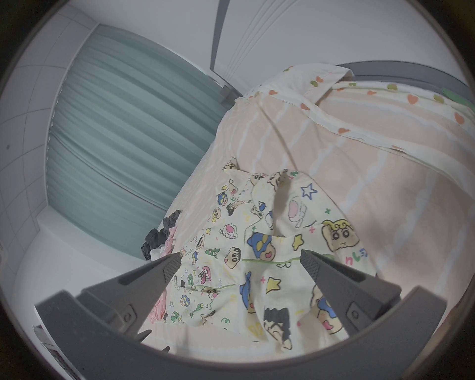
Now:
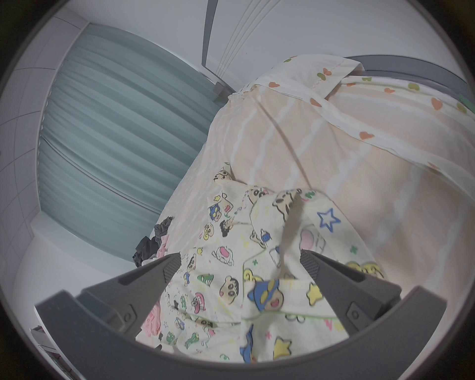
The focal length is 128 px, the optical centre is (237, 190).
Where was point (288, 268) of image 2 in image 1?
[279, 230]
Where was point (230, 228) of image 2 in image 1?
[235, 208]
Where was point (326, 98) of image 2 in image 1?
[316, 102]
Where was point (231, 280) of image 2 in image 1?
[235, 249]
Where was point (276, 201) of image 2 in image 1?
[270, 179]
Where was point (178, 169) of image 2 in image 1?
[185, 167]
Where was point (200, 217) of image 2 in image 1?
[208, 205]
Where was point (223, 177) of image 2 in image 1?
[230, 168]
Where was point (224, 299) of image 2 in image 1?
[227, 265]
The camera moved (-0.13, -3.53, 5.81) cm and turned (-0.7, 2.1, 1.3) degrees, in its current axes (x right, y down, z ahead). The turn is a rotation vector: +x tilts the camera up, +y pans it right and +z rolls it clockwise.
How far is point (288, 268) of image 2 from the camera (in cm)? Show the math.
Same point in image 1: (279, 230)
Lens distortion: too large to triangulate
Depth ≈ 13.3 cm
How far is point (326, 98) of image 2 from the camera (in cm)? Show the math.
Same point in image 1: (316, 102)
Lens distortion: too large to triangulate
Depth ≈ 21.7 cm
